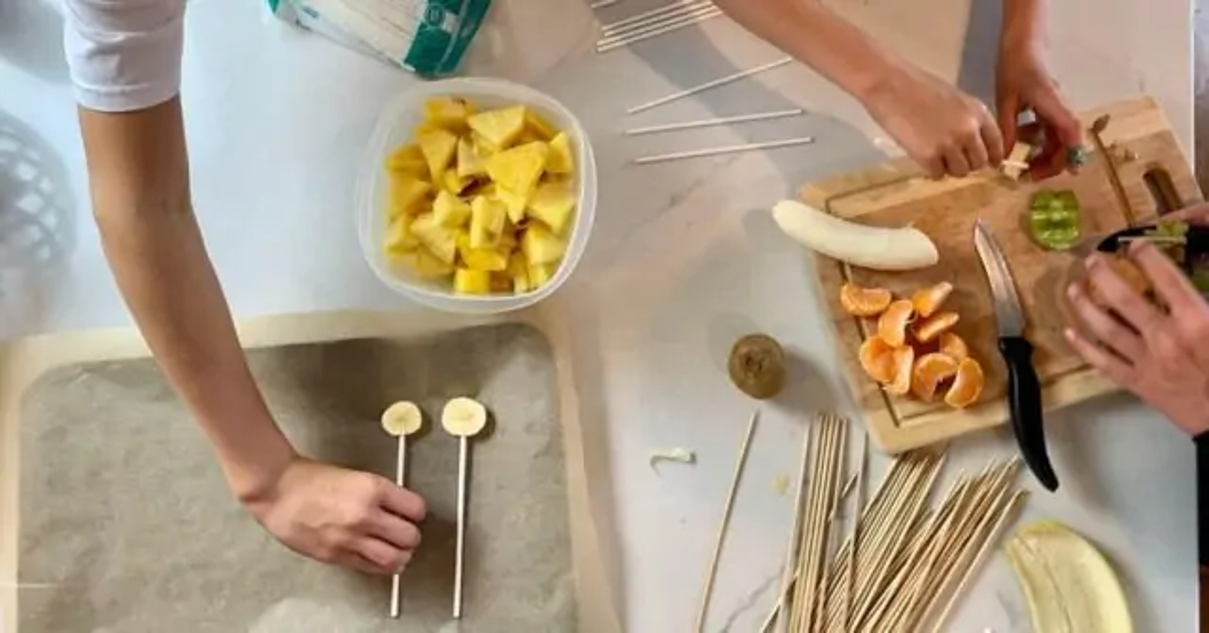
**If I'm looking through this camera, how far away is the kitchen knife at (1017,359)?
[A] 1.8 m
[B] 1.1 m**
A

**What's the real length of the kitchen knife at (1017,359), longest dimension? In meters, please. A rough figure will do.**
0.2 m.

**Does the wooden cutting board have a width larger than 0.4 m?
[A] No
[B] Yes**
A

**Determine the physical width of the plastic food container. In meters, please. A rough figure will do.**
0.2 m.

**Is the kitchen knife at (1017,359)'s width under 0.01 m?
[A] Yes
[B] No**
B

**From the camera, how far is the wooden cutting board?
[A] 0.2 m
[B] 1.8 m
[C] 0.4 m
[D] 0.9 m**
B

